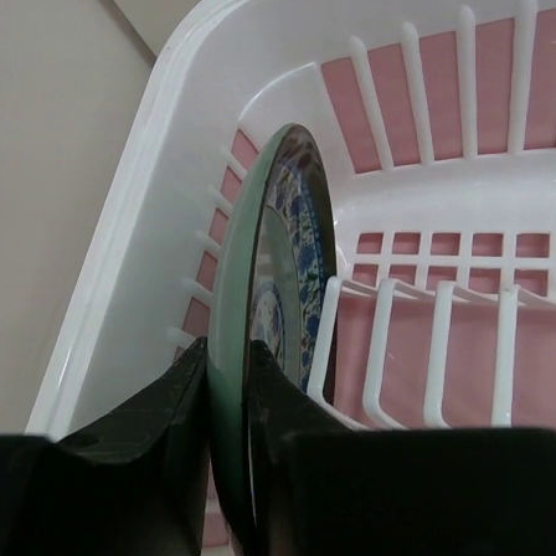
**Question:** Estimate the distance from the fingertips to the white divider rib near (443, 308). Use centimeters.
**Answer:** About 11.2 centimeters.

